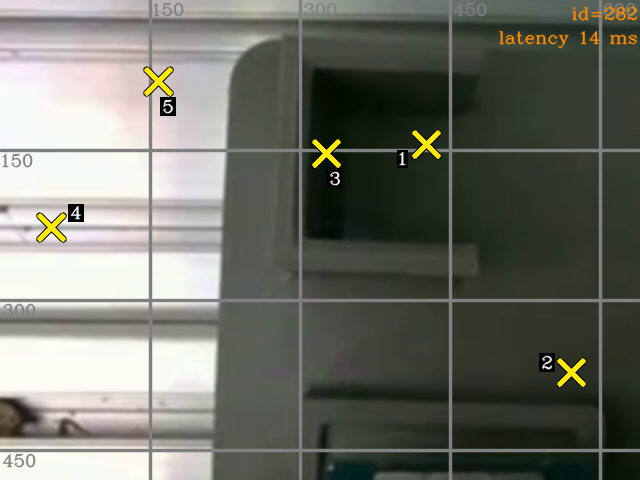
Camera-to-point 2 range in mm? 181 millimeters
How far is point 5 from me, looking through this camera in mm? 194 millimeters
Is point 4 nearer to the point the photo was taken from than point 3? nope
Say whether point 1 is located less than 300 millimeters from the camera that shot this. yep
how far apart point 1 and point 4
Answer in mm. 80 millimeters
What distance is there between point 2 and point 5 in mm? 104 millimeters
